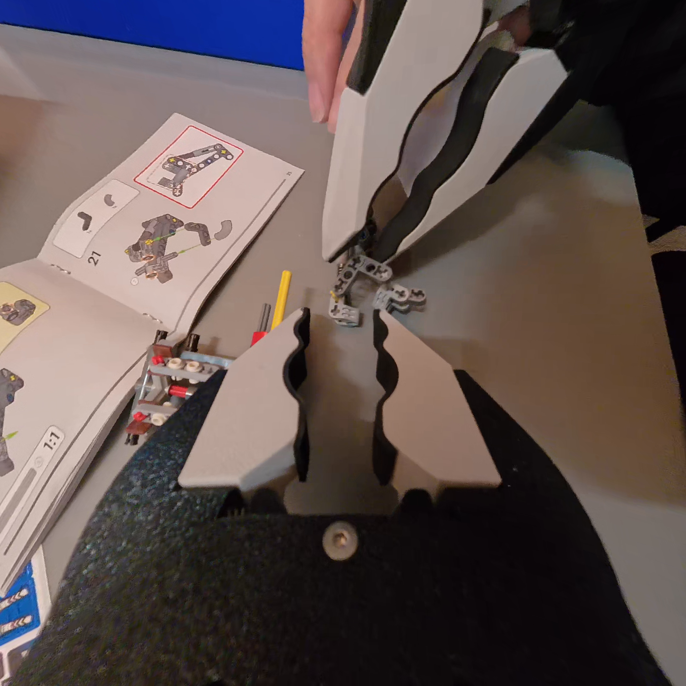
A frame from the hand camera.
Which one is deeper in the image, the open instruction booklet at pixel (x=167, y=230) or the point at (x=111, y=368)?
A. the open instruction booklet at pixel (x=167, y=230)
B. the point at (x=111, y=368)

A.

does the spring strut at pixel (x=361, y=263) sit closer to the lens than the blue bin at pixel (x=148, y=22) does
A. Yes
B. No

A.

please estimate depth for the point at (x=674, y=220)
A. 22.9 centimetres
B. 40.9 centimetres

A.

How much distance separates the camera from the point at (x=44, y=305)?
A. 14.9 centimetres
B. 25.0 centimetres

A.

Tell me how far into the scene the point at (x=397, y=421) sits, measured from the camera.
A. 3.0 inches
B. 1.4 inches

A.

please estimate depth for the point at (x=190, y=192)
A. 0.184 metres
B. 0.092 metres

A.

